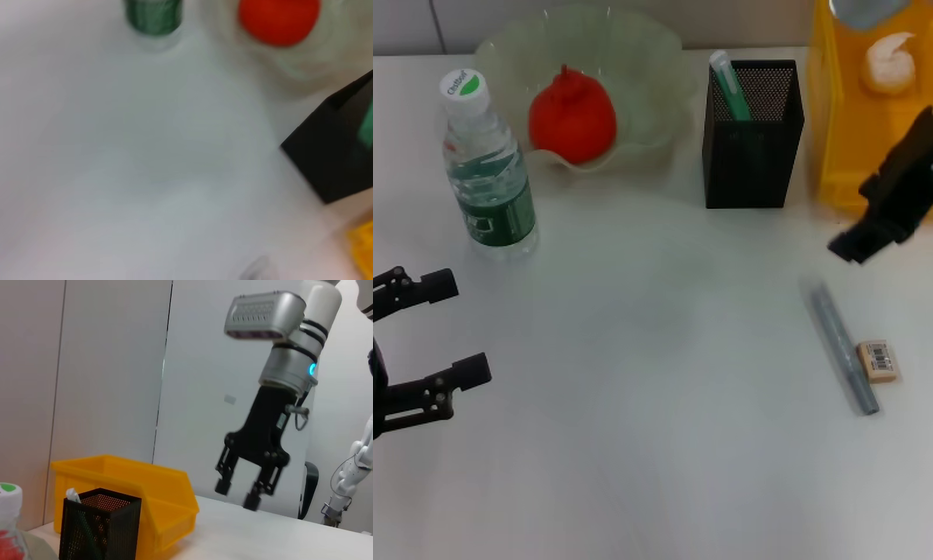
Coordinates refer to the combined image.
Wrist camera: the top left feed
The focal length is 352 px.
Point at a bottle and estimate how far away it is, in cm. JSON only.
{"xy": [153, 14], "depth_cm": 32.2}
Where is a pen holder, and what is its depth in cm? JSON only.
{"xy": [338, 152], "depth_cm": 27.3}
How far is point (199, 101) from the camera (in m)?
0.364
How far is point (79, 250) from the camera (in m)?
0.306
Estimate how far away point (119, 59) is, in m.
0.373
